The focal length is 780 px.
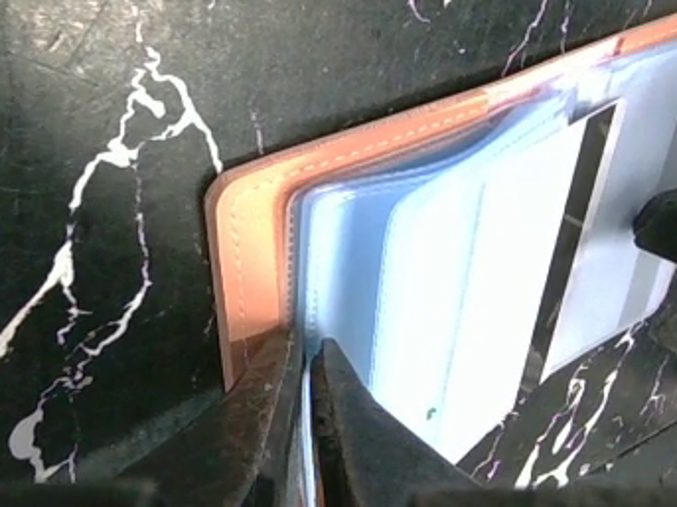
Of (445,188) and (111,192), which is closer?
(111,192)

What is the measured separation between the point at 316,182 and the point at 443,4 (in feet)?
0.124

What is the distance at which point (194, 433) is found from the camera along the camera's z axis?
94mm

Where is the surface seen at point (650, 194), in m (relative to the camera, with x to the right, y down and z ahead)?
(0.081, -0.015, 0.204)

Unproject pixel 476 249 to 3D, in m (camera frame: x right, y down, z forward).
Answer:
(0.027, -0.001, 0.155)

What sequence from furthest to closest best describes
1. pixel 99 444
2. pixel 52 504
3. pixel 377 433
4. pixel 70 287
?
1. pixel 99 444
2. pixel 70 287
3. pixel 377 433
4. pixel 52 504

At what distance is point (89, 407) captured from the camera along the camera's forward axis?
0.427ft

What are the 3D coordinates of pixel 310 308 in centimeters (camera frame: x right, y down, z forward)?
(-0.5, 1.0, 13.9)

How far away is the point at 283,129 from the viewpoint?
12.5 centimetres

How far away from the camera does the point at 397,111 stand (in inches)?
5.49

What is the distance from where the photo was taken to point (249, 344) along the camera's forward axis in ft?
0.458

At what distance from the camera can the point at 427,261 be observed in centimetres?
14.5

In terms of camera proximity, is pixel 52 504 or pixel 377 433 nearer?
pixel 52 504

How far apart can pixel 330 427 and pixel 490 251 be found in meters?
0.073

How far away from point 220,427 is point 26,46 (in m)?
0.053

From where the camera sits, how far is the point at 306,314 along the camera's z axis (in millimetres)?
140

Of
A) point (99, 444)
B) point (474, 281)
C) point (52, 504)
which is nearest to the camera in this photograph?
point (52, 504)

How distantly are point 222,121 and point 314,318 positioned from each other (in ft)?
0.138

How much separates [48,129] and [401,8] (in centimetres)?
6.1

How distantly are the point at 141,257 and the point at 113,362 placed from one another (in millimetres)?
20

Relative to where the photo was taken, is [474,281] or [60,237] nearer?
[60,237]

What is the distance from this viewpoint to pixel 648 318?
10.39 inches

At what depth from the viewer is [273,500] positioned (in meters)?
0.092
